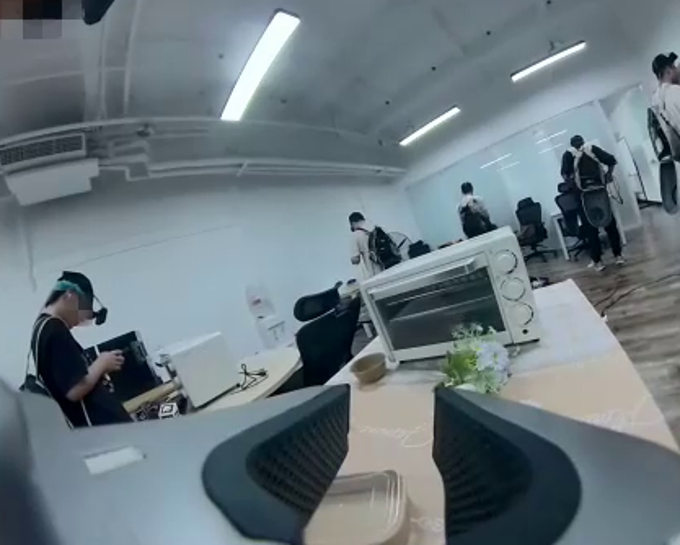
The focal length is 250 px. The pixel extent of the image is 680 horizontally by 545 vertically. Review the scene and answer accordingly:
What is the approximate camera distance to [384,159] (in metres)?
5.097

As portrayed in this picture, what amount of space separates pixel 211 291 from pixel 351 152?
138.96 inches

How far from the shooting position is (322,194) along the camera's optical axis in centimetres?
422.5

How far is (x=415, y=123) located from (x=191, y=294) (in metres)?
4.907

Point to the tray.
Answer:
(354, 511)

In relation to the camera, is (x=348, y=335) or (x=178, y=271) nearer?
(x=348, y=335)

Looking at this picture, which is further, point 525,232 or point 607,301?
point 525,232

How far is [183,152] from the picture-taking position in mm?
2842

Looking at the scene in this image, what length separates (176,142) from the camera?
278.2 centimetres

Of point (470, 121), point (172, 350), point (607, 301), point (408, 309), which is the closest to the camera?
point (408, 309)

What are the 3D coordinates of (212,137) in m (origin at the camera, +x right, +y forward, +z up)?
(-1.813, 3.082, 1.810)

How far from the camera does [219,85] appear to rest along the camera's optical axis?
2.469 m

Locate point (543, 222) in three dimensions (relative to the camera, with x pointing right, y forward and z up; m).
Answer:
(3.480, 3.307, 0.875)

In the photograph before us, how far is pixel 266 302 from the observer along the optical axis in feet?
10.600

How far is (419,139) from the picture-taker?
4680mm

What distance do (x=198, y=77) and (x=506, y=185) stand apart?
4.878 meters

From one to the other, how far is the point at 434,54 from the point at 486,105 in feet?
4.909

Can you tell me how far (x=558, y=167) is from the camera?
9.552ft
